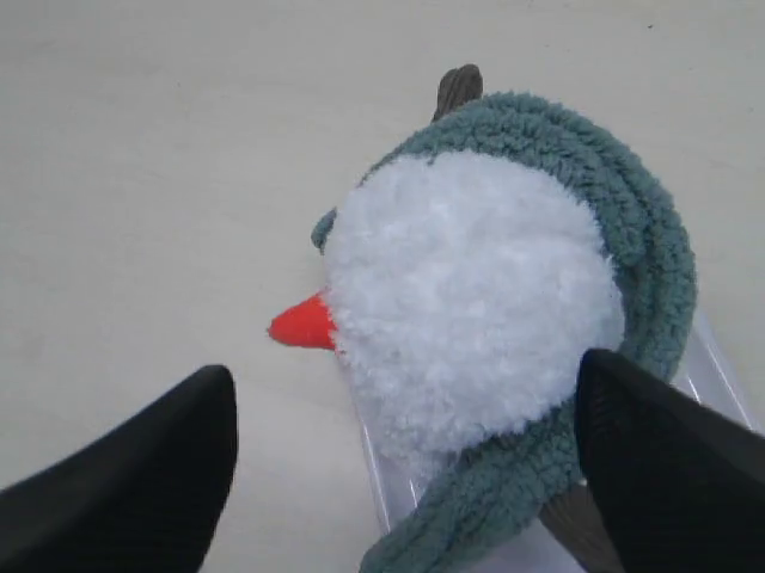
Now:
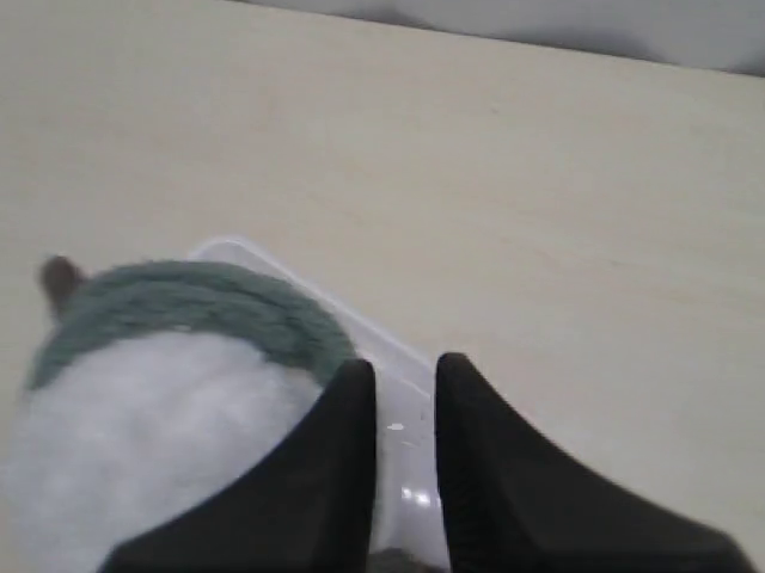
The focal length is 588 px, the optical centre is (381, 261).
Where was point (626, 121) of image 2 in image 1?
out of view
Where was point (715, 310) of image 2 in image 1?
out of view
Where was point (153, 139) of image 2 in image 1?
[288, 85]
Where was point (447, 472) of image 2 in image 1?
on the gripper
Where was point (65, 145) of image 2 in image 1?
[208, 98]
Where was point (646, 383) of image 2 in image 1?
out of view
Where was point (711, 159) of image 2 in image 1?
out of view
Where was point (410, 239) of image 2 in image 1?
hidden
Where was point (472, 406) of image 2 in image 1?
on the gripper
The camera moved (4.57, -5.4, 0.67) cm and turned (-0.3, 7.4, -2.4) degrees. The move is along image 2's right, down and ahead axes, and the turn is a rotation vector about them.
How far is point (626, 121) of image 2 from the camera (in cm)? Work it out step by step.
Match in image 1: out of view, so can't triangulate
Depth by eye ≈ 42.2 cm
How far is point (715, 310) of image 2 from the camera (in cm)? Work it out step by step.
Match in image 1: out of view, so can't triangulate
Depth by eye ≈ 36.5 cm
